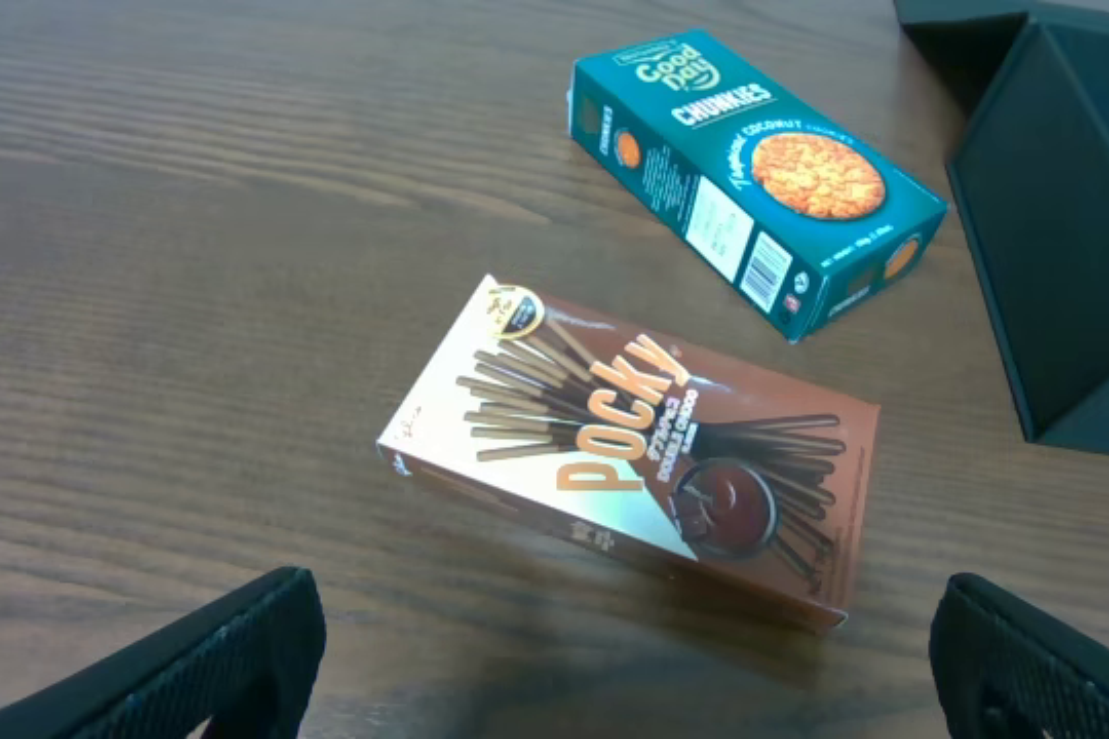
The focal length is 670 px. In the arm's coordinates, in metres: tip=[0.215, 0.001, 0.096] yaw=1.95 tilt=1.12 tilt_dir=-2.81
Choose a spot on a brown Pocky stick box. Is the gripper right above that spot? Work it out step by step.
Brown Pocky stick box: pixel (656, 450)
Going straight down, the gripper lands at: (575, 734)
Offset right in the picture ≈ 0.019 m
Offset up in the picture ≈ 0.075 m
Picture right, in the arm's axes = (cos(yaw), sin(yaw)) = (cos(1.95), sin(1.95)) = (-0.370, 0.929)
Picture up, in the arm's axes = (-sin(yaw), cos(yaw)) = (-0.929, -0.370)
Move = offset right × picture right + offset up × picture up = 0.019 × (-0.370, 0.929) + 0.075 × (-0.929, -0.370) = (-0.077, -0.010) m
Target = tip + move = (0.215, 0.001) + (-0.077, -0.010) = (0.138, -0.009) m
Distance to move = √((-0.077)² + (-0.010)²) = 0.078 m
Lined up (within 0.02 m)? 0.078 ≥ 0.02, so no
